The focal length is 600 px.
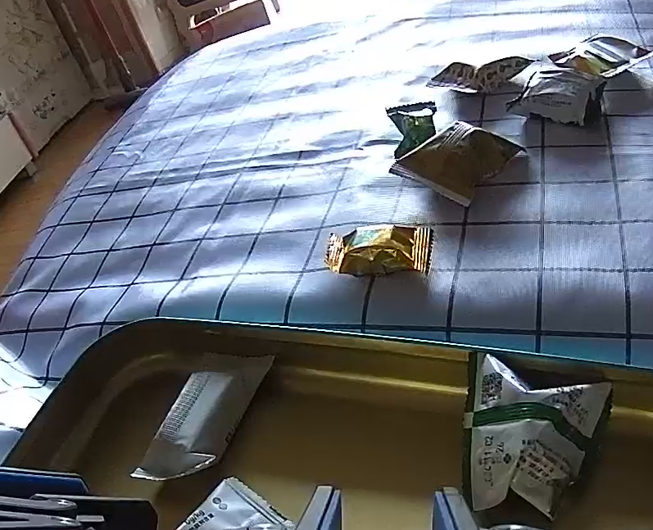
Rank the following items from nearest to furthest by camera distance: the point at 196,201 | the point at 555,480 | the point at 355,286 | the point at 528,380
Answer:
1. the point at 555,480
2. the point at 528,380
3. the point at 355,286
4. the point at 196,201

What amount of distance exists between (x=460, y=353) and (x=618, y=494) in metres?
0.090

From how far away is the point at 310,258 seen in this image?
33.4cm

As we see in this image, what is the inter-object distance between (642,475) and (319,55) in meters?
0.459

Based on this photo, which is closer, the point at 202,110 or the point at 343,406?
the point at 343,406

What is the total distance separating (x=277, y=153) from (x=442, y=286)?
0.196 meters

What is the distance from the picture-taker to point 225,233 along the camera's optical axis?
0.383m

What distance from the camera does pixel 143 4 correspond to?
2.644 m

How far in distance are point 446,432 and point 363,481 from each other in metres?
0.041

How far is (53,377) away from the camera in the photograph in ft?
1.142

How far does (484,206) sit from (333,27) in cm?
34.4

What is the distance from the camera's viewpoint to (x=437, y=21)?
52.8 cm

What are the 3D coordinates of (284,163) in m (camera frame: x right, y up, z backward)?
(-0.029, 0.071, -0.423)

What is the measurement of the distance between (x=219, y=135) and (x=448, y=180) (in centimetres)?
23.1

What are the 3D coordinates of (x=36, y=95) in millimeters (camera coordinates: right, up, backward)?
(-1353, 827, -2566)

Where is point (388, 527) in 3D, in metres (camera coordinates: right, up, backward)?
(0.023, -0.102, -0.223)

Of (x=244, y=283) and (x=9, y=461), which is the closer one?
(x=9, y=461)

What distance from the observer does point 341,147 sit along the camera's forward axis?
41.4 cm

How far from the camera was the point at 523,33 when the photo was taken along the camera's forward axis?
0.470 meters

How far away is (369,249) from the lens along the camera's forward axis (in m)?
0.298

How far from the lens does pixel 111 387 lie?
30.7 centimetres

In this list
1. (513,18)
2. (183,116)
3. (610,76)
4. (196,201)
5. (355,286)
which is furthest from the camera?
(183,116)

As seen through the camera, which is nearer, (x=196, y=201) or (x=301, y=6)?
(x=196, y=201)
